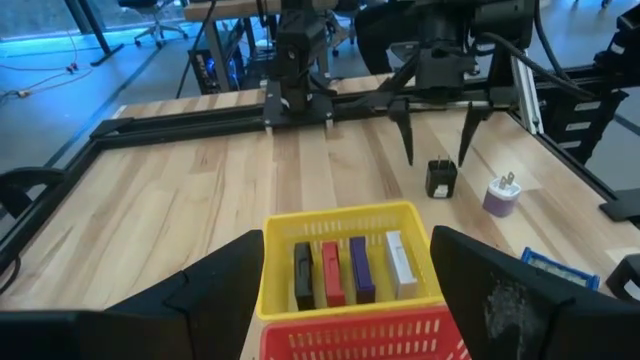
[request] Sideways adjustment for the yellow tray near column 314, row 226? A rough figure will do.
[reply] left by 0.02 m
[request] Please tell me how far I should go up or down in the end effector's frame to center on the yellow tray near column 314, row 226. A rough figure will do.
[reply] down by 0.10 m
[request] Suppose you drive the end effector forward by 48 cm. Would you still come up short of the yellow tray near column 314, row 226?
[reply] no
